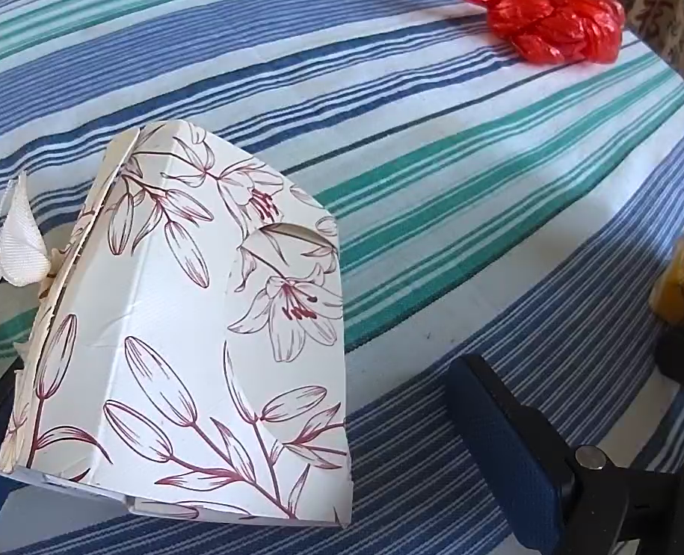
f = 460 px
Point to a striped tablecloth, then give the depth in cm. column 178, row 32, 17.9 cm
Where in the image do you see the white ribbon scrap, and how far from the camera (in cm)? column 22, row 243, 7.7 cm
